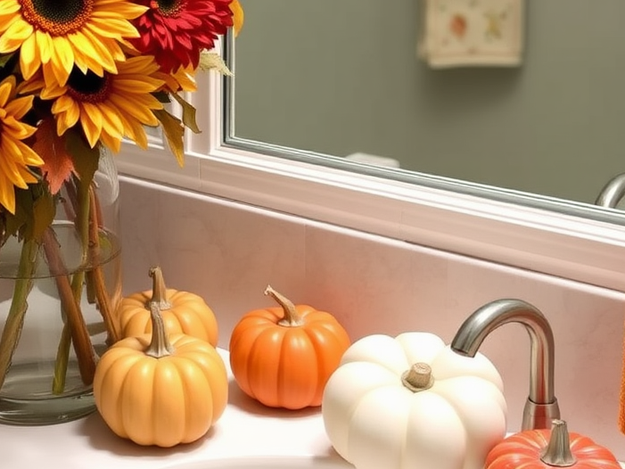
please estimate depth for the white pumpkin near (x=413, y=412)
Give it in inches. 48.0 in.
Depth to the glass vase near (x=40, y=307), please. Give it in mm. 1323 mm.
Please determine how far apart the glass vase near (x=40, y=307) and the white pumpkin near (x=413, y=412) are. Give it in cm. 27.7 cm.
